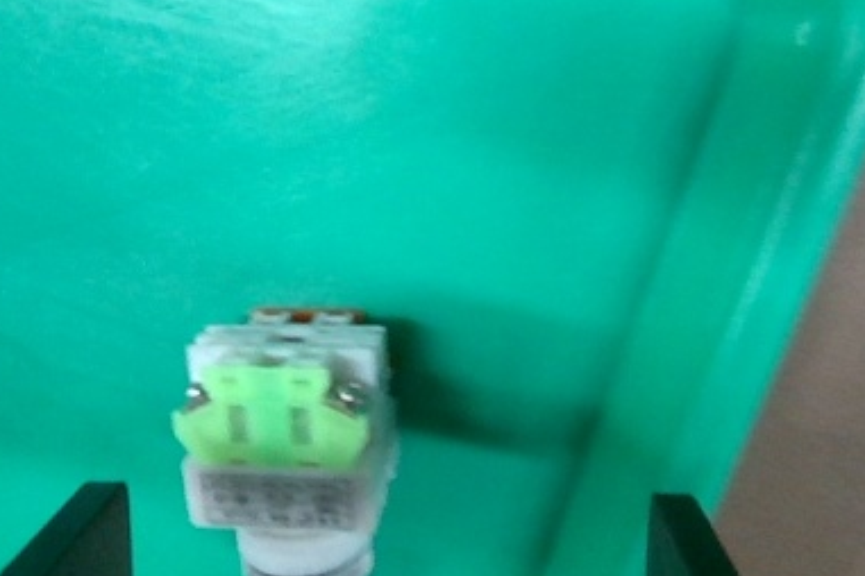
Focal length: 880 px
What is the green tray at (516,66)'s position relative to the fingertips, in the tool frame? 2 cm right / 9 cm up / 1 cm forward
